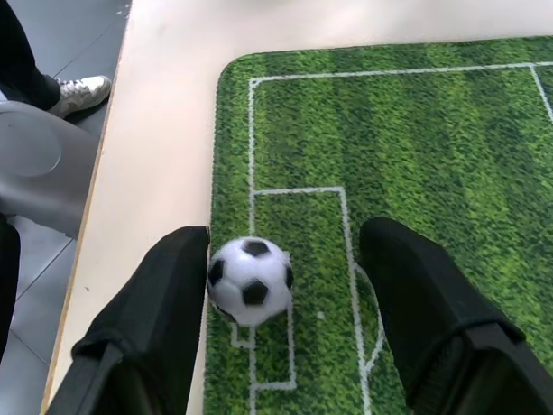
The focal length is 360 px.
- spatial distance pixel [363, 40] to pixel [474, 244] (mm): 94
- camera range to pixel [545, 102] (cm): 12.6
